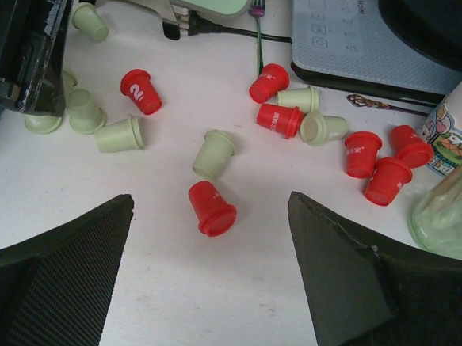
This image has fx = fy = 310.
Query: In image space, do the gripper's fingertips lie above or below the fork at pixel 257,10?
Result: Below
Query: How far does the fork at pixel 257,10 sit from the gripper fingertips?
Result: About 15.6in
